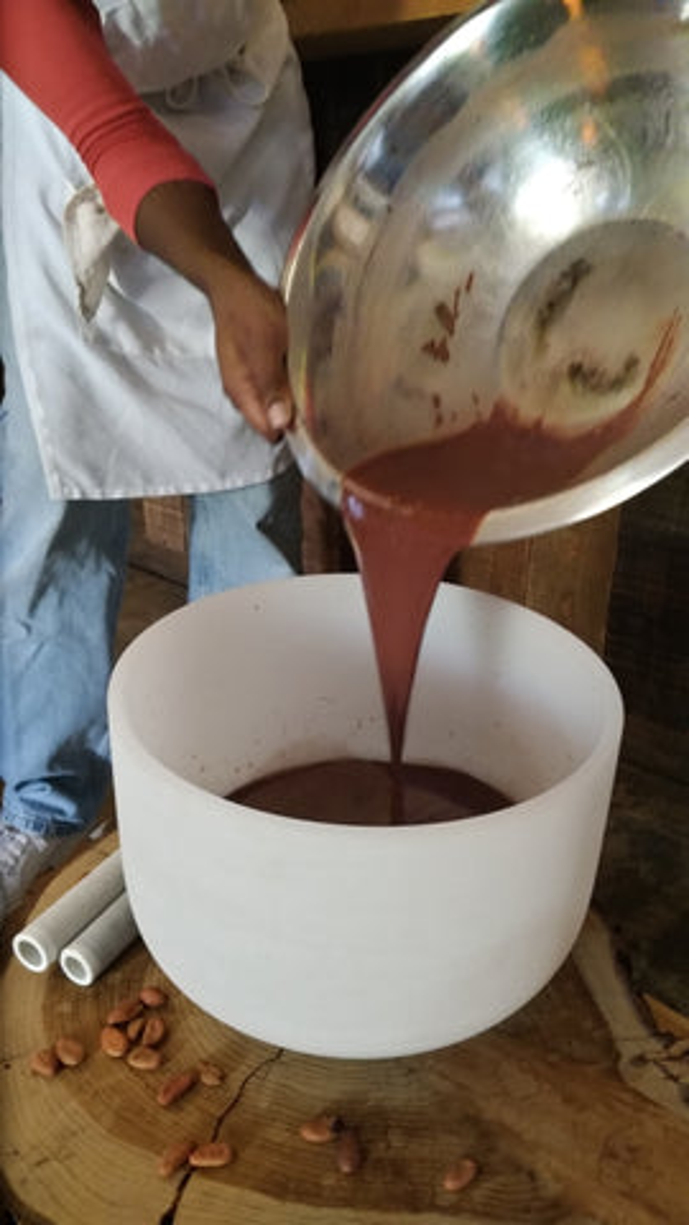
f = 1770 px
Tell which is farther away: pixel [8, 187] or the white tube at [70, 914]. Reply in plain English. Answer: I'd go with pixel [8, 187].
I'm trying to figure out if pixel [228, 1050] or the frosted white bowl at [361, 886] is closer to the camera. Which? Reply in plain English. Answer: The nearer one is the frosted white bowl at [361, 886].
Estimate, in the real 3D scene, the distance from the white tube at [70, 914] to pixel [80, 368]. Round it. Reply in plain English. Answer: Roughly 47 cm.
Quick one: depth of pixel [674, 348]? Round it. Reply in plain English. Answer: I'd say 117 cm.
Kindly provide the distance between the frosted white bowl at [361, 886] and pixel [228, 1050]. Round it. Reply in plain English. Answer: About 21 cm apart.
